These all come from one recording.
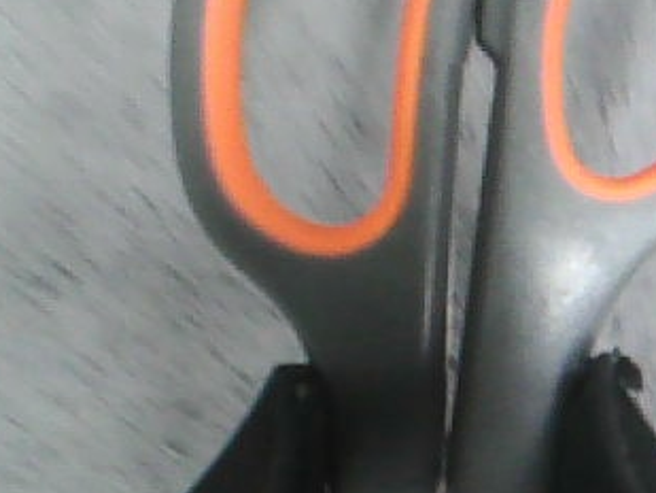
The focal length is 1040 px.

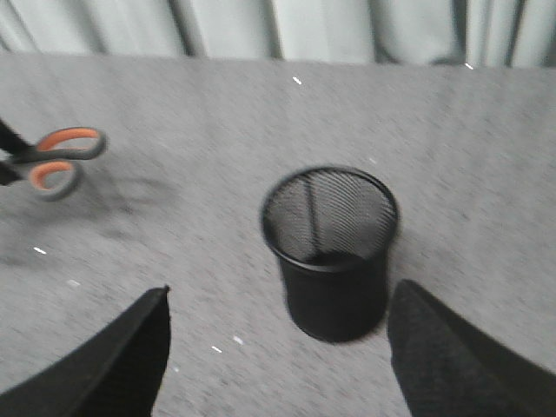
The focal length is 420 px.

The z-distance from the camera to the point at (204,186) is 45 cm.
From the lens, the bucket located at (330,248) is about 35 cm away.
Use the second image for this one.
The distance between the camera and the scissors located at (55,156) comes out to 37 cm.
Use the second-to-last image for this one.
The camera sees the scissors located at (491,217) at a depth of 10 cm.
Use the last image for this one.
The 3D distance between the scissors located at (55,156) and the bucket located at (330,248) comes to 25 cm.
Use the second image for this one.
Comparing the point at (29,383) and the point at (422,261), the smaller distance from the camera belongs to the point at (29,383).
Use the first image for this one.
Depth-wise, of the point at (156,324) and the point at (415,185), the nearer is the point at (415,185).
